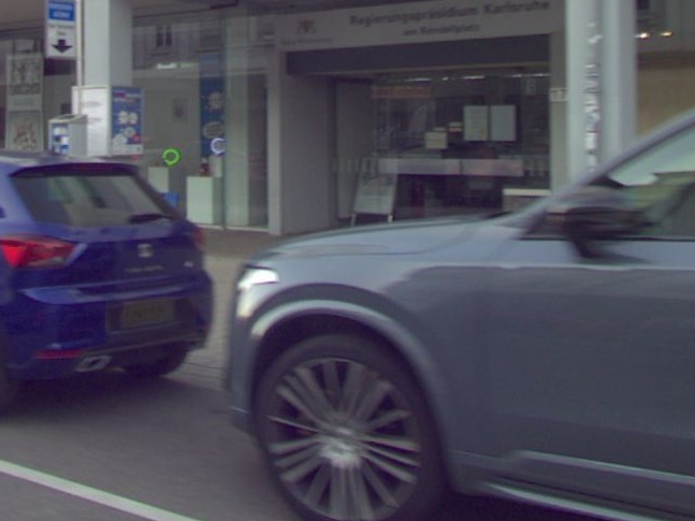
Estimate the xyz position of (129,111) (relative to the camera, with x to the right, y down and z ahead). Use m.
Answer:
(-2.78, -1.84, 13.46)

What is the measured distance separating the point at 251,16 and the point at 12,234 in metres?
10.9

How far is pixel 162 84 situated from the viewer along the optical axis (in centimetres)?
1908

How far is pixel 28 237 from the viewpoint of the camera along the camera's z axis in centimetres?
548

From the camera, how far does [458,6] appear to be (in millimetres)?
13357

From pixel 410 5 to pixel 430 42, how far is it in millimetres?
532

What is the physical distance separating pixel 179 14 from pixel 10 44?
18.9 ft

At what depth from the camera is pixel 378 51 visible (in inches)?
551

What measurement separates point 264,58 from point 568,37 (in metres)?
5.17

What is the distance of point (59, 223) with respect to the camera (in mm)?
5550

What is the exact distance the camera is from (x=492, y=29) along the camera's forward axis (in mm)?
13228

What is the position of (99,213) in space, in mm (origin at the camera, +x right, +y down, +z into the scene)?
(-1372, -240, 5852)

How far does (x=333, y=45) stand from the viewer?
47.1 feet

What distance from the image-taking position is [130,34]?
13495 millimetres

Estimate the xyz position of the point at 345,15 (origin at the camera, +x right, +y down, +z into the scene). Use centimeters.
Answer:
(-2, -316, 1422)

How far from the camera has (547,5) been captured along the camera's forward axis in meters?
12.8
